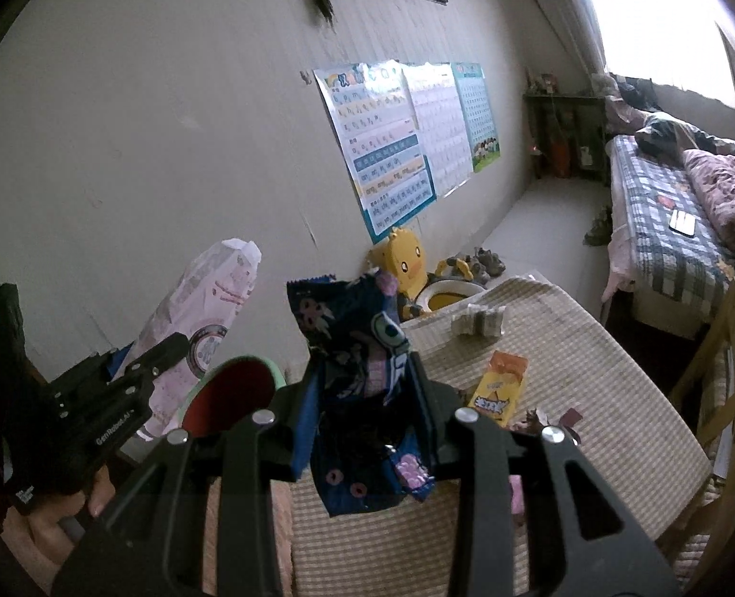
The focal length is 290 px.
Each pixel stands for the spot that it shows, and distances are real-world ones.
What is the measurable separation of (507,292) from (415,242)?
0.524 metres

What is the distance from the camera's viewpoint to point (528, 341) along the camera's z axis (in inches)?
16.12

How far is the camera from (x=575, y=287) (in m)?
1.017

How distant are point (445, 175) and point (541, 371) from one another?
1.005 metres

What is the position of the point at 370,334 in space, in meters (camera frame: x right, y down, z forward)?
(0.001, 0.012, 0.101)

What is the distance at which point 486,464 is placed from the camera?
55mm

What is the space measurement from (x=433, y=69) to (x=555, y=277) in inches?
41.11

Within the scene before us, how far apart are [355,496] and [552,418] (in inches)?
12.99

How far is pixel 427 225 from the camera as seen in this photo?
44.26 inches

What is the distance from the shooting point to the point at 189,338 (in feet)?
0.576

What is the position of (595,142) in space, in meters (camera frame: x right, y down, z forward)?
(1.859, -1.240, 1.571)

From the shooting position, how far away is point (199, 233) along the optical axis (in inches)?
22.34

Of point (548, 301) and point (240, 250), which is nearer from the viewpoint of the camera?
point (240, 250)

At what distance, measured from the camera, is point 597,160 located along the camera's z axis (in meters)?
1.621

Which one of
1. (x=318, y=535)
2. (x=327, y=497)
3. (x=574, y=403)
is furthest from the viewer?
(x=574, y=403)

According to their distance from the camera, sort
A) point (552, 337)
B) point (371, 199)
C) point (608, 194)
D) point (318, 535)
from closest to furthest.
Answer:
point (318, 535) < point (552, 337) < point (371, 199) < point (608, 194)

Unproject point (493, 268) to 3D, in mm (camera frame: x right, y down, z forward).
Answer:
(558, -132, 1210)

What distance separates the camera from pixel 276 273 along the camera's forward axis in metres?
0.734

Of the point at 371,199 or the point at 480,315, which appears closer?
the point at 480,315

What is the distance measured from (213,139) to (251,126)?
0.102m

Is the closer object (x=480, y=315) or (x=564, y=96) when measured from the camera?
(x=480, y=315)

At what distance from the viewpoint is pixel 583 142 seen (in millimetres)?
1658

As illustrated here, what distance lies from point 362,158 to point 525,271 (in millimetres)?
882
